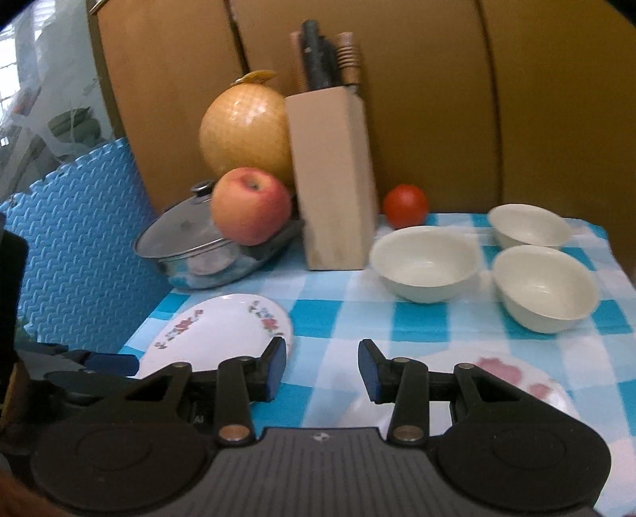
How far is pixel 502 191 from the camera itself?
38.8cm

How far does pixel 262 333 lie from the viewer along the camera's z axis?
28.7 cm

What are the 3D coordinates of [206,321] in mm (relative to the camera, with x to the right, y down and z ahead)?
(-128, 50, 319)

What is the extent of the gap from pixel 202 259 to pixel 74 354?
0.205 metres

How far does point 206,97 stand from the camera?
438mm

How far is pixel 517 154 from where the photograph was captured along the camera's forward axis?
0.342 metres

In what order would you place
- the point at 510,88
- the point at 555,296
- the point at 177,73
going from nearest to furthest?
the point at 555,296 < the point at 510,88 < the point at 177,73

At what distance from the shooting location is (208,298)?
0.372 metres

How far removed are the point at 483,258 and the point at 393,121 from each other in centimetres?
23.4

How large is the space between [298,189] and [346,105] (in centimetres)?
11.3

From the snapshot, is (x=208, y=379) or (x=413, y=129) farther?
(x=413, y=129)

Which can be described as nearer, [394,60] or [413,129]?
[394,60]

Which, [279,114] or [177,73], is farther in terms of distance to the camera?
[177,73]

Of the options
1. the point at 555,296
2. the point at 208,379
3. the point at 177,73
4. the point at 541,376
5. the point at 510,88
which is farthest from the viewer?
the point at 177,73

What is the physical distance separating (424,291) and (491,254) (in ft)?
0.486

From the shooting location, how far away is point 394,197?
0.393m

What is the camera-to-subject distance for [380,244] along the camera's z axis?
315 millimetres

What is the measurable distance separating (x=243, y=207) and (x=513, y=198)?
1.313 ft

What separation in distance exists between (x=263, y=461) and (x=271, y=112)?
35.7cm

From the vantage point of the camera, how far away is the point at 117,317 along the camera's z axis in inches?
25.34

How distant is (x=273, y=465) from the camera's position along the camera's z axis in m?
0.047

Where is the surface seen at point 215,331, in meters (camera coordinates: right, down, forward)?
(-0.113, 0.058, 0.305)

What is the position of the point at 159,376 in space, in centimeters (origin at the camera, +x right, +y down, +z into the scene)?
(-4.9, 3.0, 7.7)
